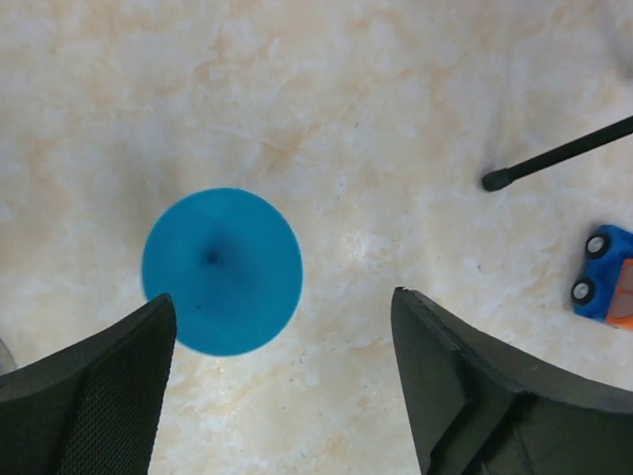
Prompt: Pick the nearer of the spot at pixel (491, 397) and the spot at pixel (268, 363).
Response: The spot at pixel (491, 397)

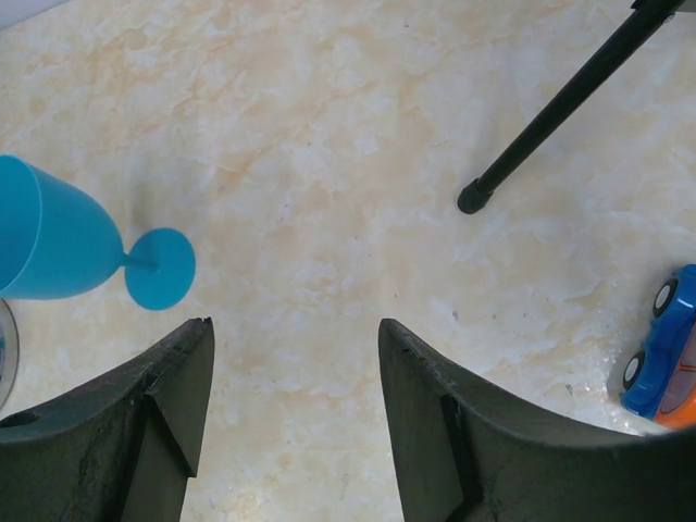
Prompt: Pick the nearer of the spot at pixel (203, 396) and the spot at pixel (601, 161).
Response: The spot at pixel (203, 396)

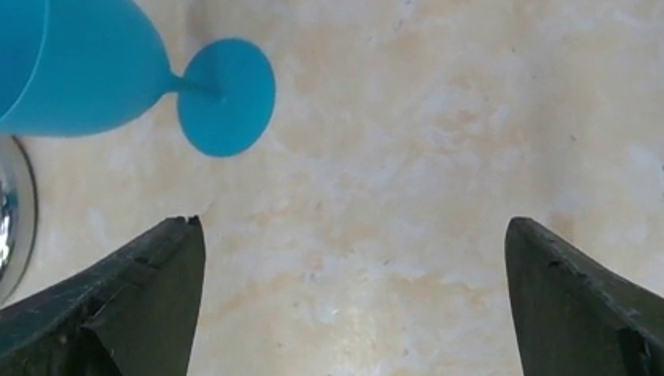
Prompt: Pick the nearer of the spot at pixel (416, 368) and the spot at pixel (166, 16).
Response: The spot at pixel (416, 368)

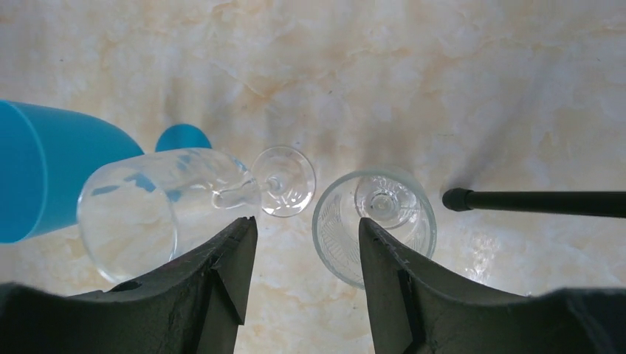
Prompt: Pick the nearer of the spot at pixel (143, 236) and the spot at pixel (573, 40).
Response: The spot at pixel (143, 236)

